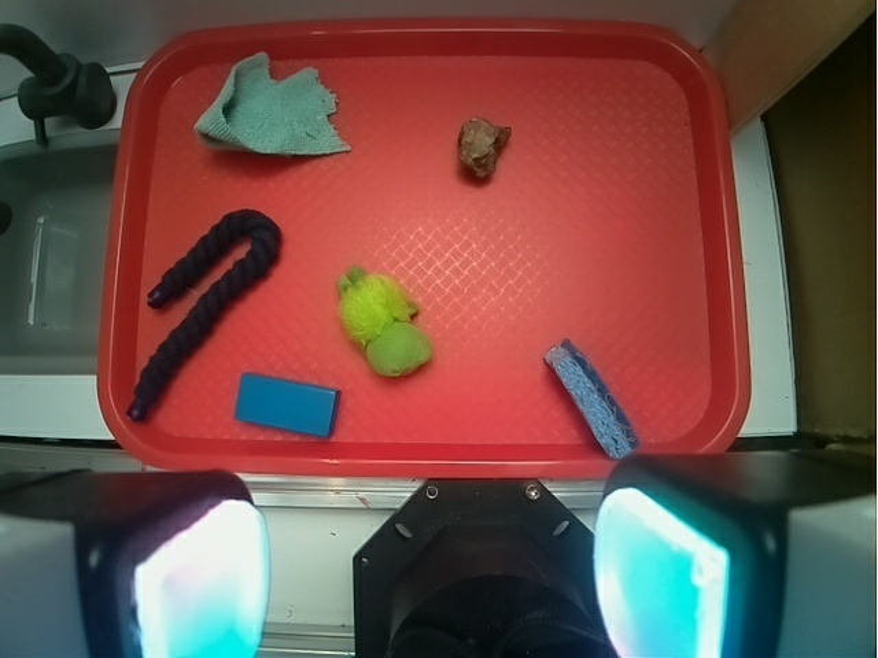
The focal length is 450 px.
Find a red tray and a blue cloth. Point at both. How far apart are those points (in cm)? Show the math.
Red tray: pixel (425, 444), depth ≈ 29.3 cm
Blue cloth: pixel (272, 107), depth ≈ 31.1 cm
Offset across the image ≈ 25.5 cm
Depth offset = 31.1 − 29.3 = 1.8 cm
Straight-line distance = √(offset across the image² + depth offset²) = √(25.5² + 1.8²) = 25.6 cm
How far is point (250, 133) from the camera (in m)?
0.305
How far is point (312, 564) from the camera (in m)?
0.294
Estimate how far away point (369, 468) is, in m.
0.281
